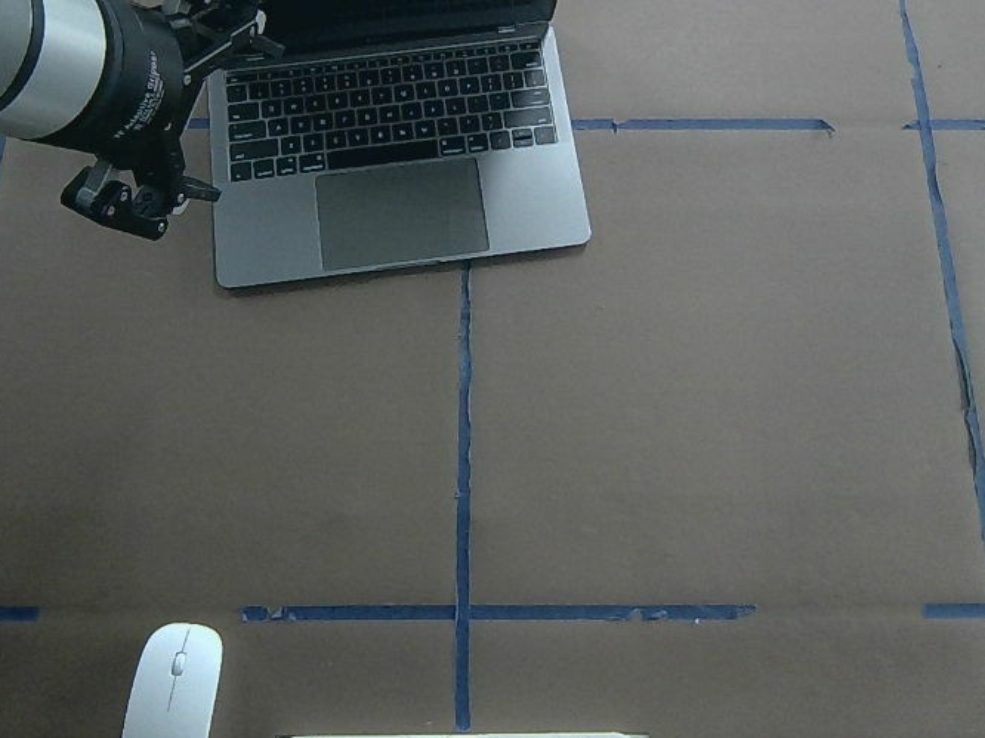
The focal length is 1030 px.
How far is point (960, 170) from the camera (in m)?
0.887
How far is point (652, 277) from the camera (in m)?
0.853
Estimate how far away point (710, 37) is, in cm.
93.3
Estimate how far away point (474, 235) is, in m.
0.854
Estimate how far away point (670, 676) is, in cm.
74.2
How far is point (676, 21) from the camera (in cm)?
93.6
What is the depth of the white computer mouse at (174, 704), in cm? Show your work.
Edge pixels: (131, 697), (216, 711)
True span ≈ 5.8 cm
Span in the image = √((216 − 131)² + (711 − 697)²) = 86 px
Depth = focal length × true span ÷ span in the image = 1030 × 5.8 ÷ 86 = 69.5 cm
